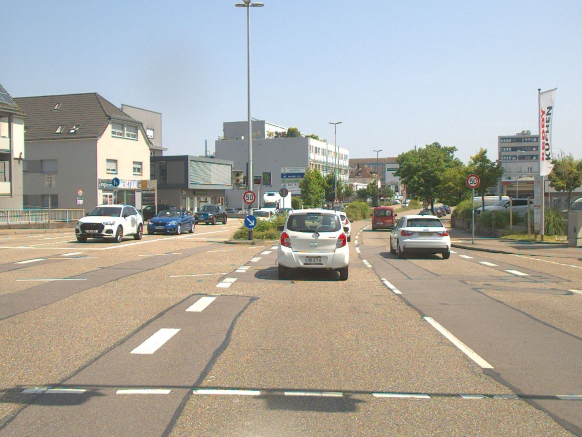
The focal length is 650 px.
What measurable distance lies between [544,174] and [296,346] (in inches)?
1012

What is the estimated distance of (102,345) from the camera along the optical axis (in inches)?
289

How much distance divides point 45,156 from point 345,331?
2364 inches

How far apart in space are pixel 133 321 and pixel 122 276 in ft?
19.1

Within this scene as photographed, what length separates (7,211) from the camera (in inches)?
1966

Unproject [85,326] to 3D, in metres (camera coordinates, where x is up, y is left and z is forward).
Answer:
(-1.34, 2.66, 8.45)

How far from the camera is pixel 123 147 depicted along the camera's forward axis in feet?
214

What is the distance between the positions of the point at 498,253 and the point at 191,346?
748 inches

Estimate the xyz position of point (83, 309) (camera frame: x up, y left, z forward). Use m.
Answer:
(-1.31, 3.15, 9.90)

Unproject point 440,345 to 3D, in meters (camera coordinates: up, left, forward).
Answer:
(-1.41, -1.74, 7.68)

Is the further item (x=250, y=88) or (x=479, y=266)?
(x=250, y=88)

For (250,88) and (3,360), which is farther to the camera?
(250,88)

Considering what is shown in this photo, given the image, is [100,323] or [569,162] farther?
[569,162]

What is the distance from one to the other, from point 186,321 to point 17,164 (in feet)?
154

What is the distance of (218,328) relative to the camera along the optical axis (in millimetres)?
8552

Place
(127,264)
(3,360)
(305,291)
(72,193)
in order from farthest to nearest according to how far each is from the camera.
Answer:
(72,193) > (127,264) > (305,291) > (3,360)

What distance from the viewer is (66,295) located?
11437 mm

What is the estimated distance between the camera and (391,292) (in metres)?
12.6

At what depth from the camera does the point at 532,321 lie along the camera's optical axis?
30.9 feet

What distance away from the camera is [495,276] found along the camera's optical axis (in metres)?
15.9

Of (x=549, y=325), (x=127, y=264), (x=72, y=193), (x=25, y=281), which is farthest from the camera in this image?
(x=72, y=193)

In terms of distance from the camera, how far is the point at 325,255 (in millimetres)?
13871

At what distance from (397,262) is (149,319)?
39.1ft
